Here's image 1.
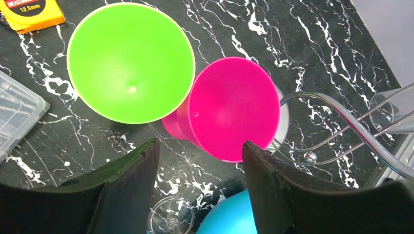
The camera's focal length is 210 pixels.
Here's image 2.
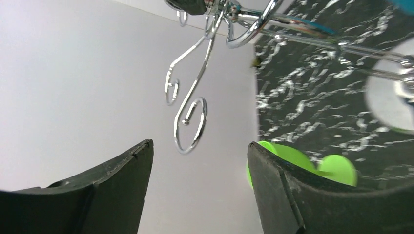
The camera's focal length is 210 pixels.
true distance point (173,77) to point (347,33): 0.43 metres
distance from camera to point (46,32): 0.53 metres
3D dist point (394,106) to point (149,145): 0.36 metres
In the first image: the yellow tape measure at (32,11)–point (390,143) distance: 0.71 metres
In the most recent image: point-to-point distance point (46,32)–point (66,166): 0.35 metres
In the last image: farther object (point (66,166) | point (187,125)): point (187,125)
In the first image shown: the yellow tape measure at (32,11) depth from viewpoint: 0.25 metres
